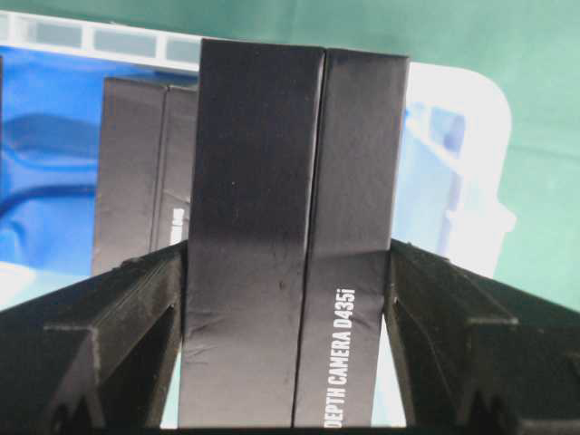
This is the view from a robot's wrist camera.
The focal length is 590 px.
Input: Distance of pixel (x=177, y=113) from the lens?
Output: The camera is 11.3 inches from pixel (x=177, y=113).
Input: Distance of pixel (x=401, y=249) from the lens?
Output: The camera is 5.4 inches from pixel (x=401, y=249).
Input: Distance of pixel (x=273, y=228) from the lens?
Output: The camera is 5.8 inches from pixel (x=273, y=228).
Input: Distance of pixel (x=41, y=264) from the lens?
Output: The camera is 17.5 inches from pixel (x=41, y=264).
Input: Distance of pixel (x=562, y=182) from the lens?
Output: The camera is 15.9 inches from pixel (x=562, y=182).
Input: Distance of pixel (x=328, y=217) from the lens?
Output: The camera is 5.7 inches from pixel (x=328, y=217).
